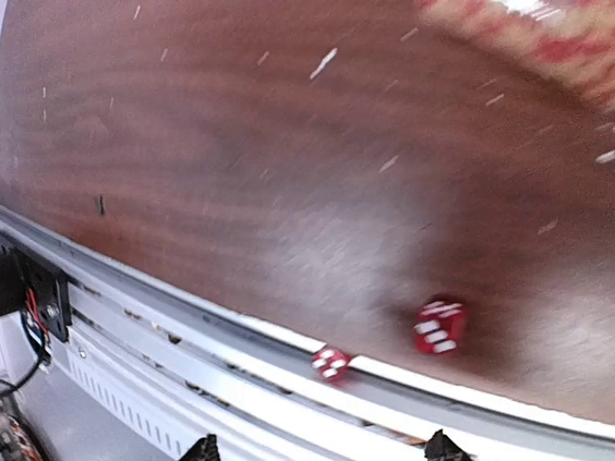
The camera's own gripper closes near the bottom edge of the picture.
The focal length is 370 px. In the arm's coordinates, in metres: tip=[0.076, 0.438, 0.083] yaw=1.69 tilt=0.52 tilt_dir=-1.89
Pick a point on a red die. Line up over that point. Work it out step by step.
Red die: pixel (438, 327)
Spot straight below the gripper: (396, 357)
Offset right in the picture ~ 0.019 m
Offset up in the picture ~ 0.022 m
Picture right, in the arm's axes = (cos(yaw), sin(yaw)) = (cos(1.69), sin(1.69)) = (-0.119, 0.993)
Picture up, in the arm's axes = (-sin(yaw), cos(yaw)) = (-0.993, -0.119)
Move = offset right * picture right + offset up * picture up = 0.019 * (-0.119, 0.993) + 0.022 * (-0.993, -0.119) = (-0.024, 0.016) m
Goal = tip + move = (0.076, 0.438) + (-0.024, 0.016) = (0.052, 0.454) m
Length of the move = sqrt((-0.024)**2 + 0.016**2) = 0.029 m
Lined up to begin with (within 0.02 m)? 0.029 >= 0.02, so no
